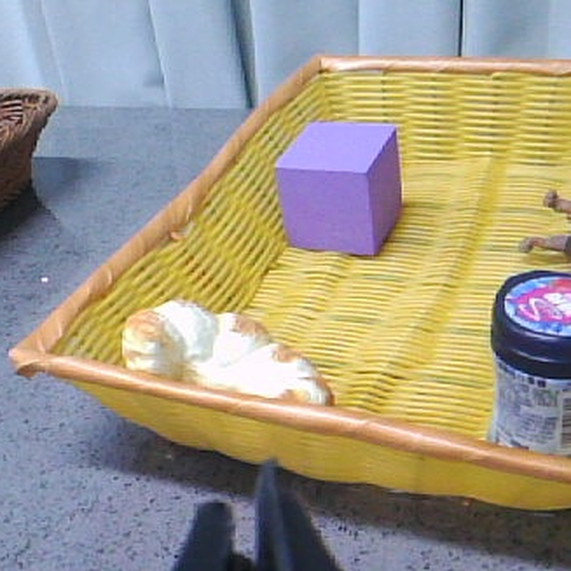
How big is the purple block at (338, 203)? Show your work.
Physical span ≈ 8.2 cm
Endpoints: (338, 123), (338, 250)
Apparent span = 250 − 123 = 127 px
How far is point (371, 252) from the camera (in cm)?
53.0
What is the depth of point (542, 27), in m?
0.717
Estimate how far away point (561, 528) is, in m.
0.349
